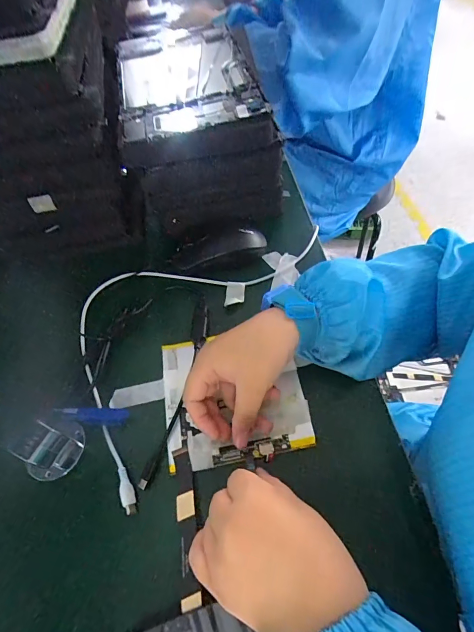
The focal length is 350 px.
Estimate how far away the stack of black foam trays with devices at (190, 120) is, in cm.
44.7
